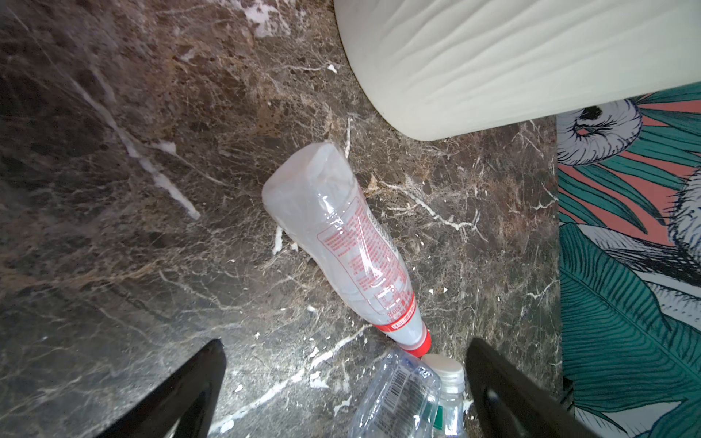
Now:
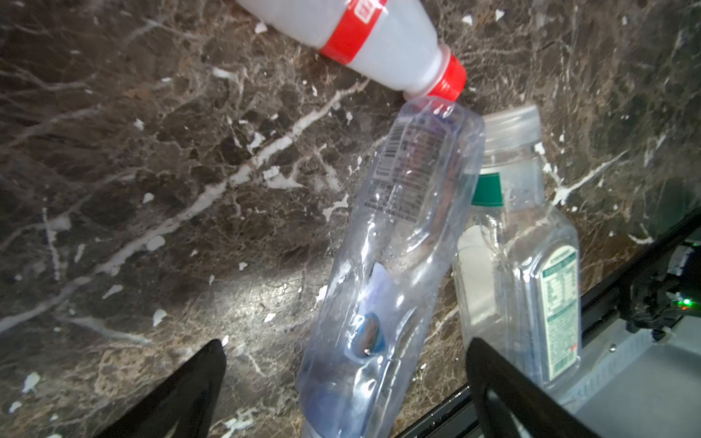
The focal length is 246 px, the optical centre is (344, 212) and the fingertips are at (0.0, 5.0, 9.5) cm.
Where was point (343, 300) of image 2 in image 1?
out of view
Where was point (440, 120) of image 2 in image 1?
[422, 380]
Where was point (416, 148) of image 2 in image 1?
[411, 395]
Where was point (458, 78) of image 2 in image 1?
[428, 341]
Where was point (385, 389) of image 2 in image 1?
out of view
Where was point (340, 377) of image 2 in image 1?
out of view
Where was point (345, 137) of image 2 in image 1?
[360, 354]
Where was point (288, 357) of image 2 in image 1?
out of view
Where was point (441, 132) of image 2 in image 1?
[423, 388]
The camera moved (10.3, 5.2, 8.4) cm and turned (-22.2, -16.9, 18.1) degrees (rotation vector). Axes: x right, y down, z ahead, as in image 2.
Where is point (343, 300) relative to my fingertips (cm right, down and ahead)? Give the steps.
Same point in image 1: out of view, so can't triangulate
Estimated depth ≈ 11.8 cm
Right of the camera ≈ 0.0 cm
Down from the camera ≈ 3.9 cm
Offset = (right, down, depth) - fingertips = (0.0, 3.9, 11.8) - (0.0, 5.0, 9.5) = (0.0, -1.1, 2.3) cm
If I closed now, would that point be between the fingertips? no
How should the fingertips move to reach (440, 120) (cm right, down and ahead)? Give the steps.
Same point in image 1: (422, 380)
Lens distortion: small, but non-square pixels can throw off triangulation
Estimated depth ≈ 10.8 cm
Right of the camera ≈ 4.2 cm
Down from the camera ≈ -3.8 cm
Offset = (right, down, depth) - fingertips = (4.2, -3.8, 10.8) - (0.0, 5.0, 9.5) = (4.2, -8.8, 1.3) cm
If I closed now, would that point be between the fingertips? no
